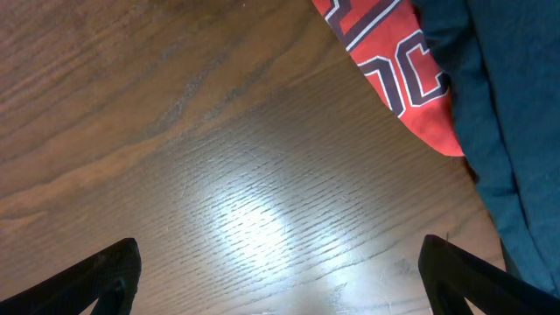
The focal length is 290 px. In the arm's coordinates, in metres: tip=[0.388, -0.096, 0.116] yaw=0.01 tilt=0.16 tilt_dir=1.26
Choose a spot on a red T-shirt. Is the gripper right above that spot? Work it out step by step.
Red T-shirt: pixel (374, 24)
Going straight down, the gripper lands at: (270, 156)
Gap right in the image: about 0.066 m
Gap up in the image: about 0.090 m
Image right, in the arm's axes = (cos(yaw), sin(yaw)) = (cos(0.01), sin(0.01)) = (1.000, 0.010)
Image up, in the arm's axes = (-sin(yaw), cos(yaw)) = (-0.010, 1.000)
Move = gap right * image right + gap up * image up = 0.066 * (1.000, 0.010) + 0.090 * (-0.010, 1.000) = (0.065, 0.091) m
Goal = tip + move = (0.388, -0.096) + (0.065, 0.091) = (0.453, -0.005) m
Length of the move = sqrt(0.065^2 + 0.091^2) = 0.112 m
Lined up (within 0.02 m)? 0.112 >= 0.02, so no
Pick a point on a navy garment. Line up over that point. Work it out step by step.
Navy garment: pixel (493, 38)
Going straight down, the gripper lands at: (270, 156)
Gap right in the image: about 0.123 m
Gap up in the image: about 0.079 m
Image right, in the arm's axes = (cos(yaw), sin(yaw)) = (cos(0.01), sin(0.01)) = (1.000, 0.010)
Image up, in the arm's axes = (-sin(yaw), cos(yaw)) = (-0.010, 1.000)
Move = gap right * image right + gap up * image up = 0.123 * (1.000, 0.010) + 0.079 * (-0.010, 1.000) = (0.122, 0.080) m
Goal = tip + move = (0.388, -0.096) + (0.122, 0.080) = (0.510, -0.016) m
Length of the move = sqrt(0.122^2 + 0.080^2) = 0.146 m
Lined up already (within 0.02 m)? 0.146 >= 0.02, so no
